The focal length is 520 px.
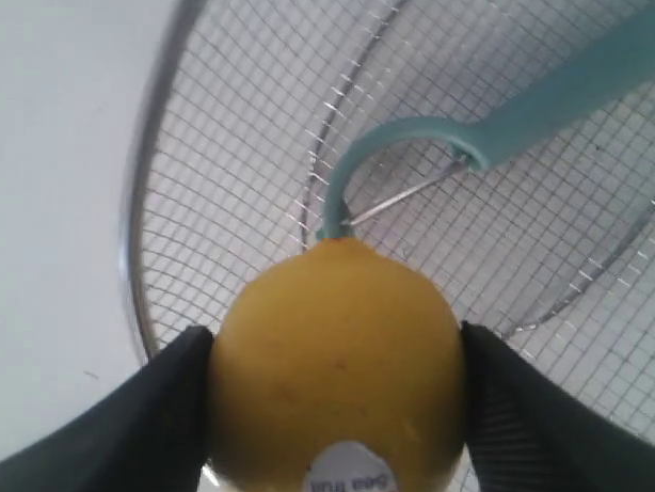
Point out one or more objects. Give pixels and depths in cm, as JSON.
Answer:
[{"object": "lemon", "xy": [337, 364], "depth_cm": 8.8}]

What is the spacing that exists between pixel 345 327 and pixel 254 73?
5.09 inches

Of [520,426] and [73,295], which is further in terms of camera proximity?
[73,295]

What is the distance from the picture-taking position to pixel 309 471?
85mm

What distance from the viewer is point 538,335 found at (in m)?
0.212

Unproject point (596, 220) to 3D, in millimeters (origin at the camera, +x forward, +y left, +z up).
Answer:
(203, -103, 10)

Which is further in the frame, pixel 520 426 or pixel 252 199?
pixel 252 199

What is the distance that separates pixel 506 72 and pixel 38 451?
187mm

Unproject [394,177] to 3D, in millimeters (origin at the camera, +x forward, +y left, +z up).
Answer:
(204, -26, 27)

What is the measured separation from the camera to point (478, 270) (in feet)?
0.682

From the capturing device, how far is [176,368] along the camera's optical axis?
0.096 m

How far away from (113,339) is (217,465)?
0.142 metres

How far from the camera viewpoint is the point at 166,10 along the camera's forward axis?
20.4 centimetres

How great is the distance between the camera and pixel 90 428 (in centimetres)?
7.8

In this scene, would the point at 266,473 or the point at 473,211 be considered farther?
the point at 473,211

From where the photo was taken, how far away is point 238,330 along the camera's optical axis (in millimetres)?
97

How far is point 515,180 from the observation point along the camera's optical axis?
0.669 feet

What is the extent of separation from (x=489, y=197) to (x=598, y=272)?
5.2cm
